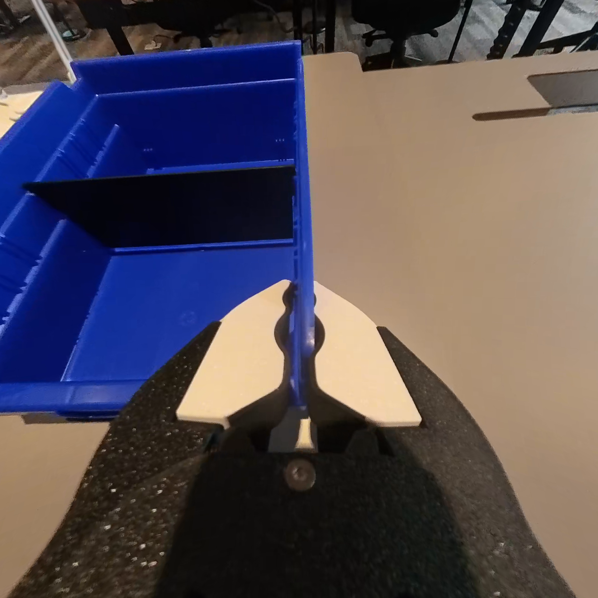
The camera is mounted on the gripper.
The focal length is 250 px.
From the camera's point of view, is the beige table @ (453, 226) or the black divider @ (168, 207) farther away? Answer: the beige table
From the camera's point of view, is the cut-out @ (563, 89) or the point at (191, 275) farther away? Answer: the cut-out @ (563, 89)
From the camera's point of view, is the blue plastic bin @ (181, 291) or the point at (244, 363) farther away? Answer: the blue plastic bin @ (181, 291)
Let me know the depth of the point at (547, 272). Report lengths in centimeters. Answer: approximately 22.9 centimeters
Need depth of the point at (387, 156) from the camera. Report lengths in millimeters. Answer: approximately 312 millimeters
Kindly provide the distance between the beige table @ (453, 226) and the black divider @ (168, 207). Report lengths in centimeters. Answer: approximately 27.2 centimeters
